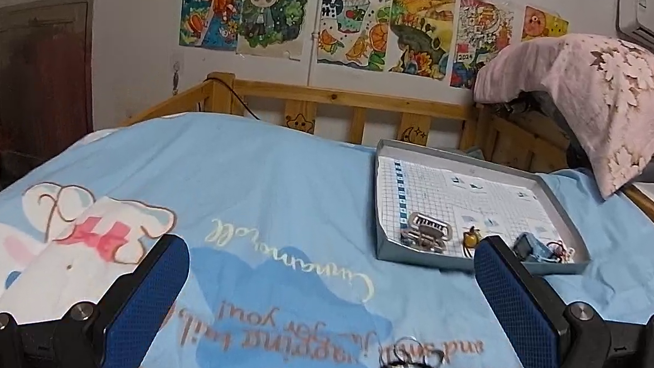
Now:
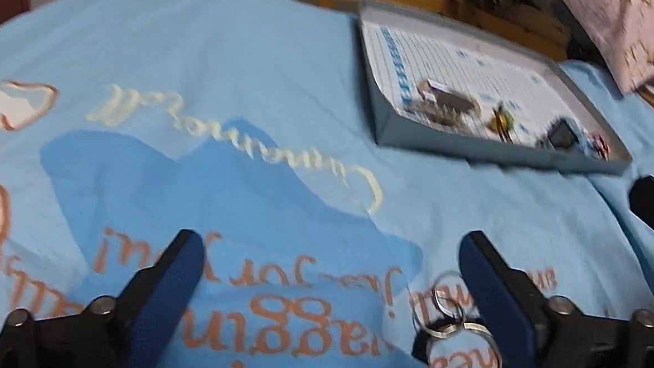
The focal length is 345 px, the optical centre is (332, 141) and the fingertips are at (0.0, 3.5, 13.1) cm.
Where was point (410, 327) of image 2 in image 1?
[376, 362]
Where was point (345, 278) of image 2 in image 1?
[341, 334]
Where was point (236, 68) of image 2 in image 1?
[288, 208]
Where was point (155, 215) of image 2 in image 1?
[244, 296]
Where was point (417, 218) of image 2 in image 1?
[393, 305]
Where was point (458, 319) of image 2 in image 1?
[406, 362]
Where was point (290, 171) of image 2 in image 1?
[317, 276]
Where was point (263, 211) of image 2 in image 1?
[300, 298]
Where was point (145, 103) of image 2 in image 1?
[237, 234]
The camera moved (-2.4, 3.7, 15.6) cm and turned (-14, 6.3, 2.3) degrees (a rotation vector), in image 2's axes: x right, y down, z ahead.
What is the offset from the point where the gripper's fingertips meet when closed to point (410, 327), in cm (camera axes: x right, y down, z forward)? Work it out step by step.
Match in image 1: (376, 362)
Lens distortion: too large to triangulate
Depth by eye ≈ 15.0 cm
Right of the camera ≈ 3.9 cm
Down from the camera ≈ 9.2 cm
From the fingertips = (right, down, depth) - fingertips = (3.9, 9.2, 15.0) - (0.0, 3.5, 13.1) = (3.9, 5.7, 1.9) cm
Between the fingers? no
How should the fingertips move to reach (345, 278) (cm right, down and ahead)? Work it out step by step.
Match in image 1: (341, 334)
Lens distortion: too large to triangulate
Depth by eye ≈ 15.8 cm
Right of the camera ≈ 0.7 cm
Down from the camera ≈ 6.7 cm
From the fingertips = (right, down, depth) - fingertips = (0.7, 6.7, 15.8) - (0.0, 3.5, 13.1) = (0.7, 3.2, 2.7) cm
Between the fingers? no
